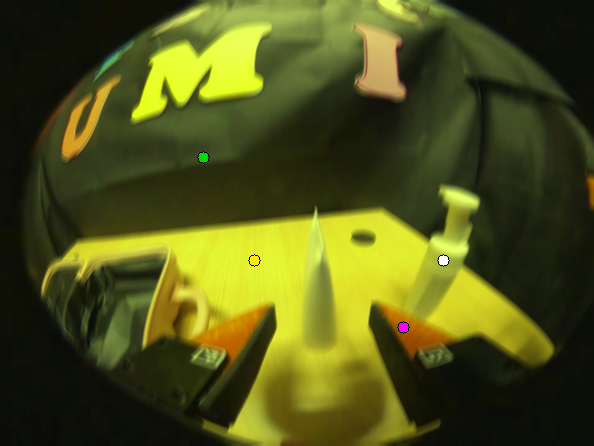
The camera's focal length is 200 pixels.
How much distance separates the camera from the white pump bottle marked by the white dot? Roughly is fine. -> 14 centimeters.
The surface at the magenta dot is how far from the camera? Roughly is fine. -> 9 centimeters.
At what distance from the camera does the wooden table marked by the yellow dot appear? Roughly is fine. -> 34 centimeters.
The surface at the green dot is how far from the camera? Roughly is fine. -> 37 centimeters.
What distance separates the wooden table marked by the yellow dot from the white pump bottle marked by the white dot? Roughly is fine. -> 29 centimeters.
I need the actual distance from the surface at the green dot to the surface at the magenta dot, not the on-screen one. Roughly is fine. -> 45 centimeters.
